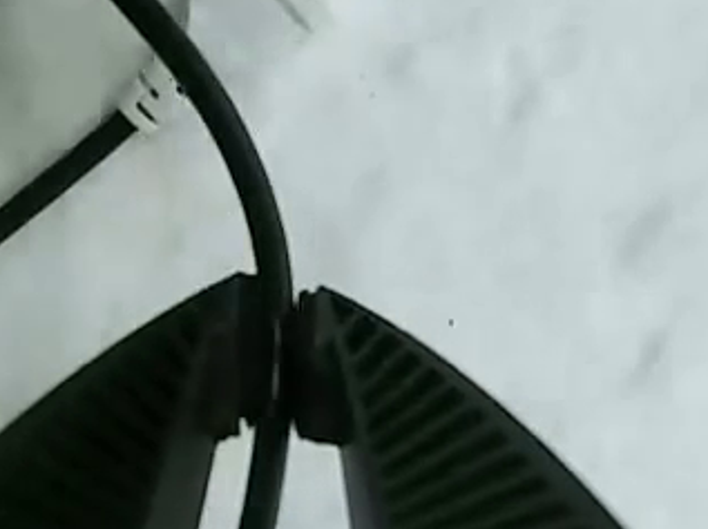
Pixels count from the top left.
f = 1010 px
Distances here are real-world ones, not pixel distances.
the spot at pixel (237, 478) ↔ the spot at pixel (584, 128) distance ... 3.6 in.
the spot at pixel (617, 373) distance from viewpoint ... 7.6 in.
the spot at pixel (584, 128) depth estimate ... 7.1 in.
